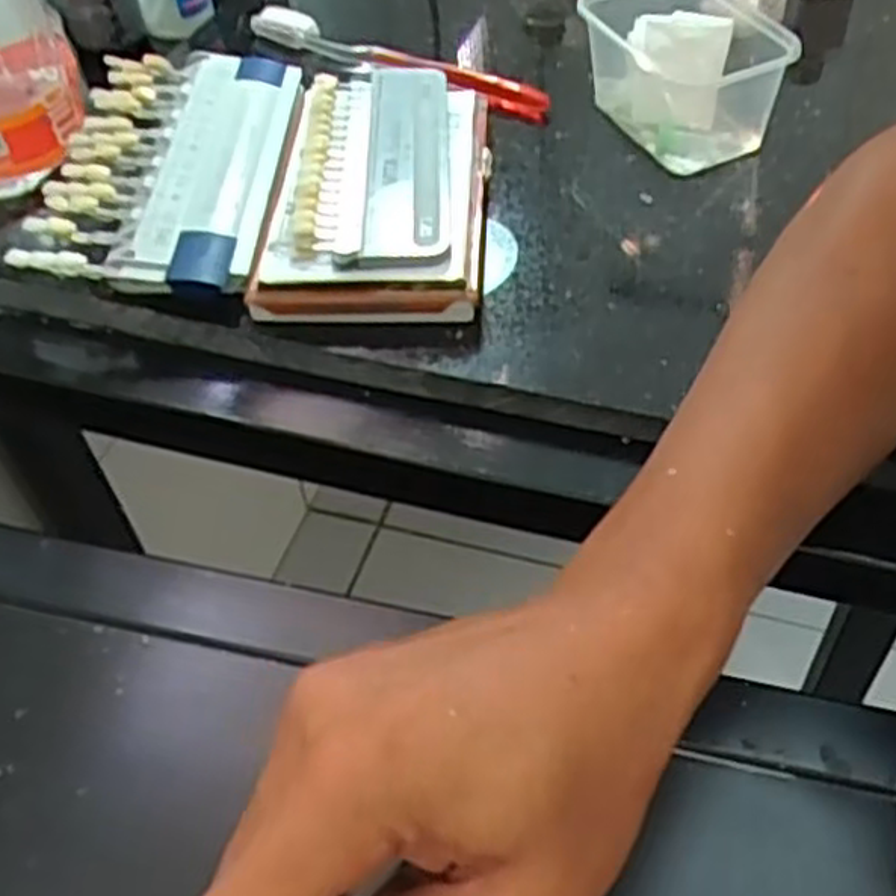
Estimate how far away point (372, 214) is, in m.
0.452
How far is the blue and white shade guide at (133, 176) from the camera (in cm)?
47.5
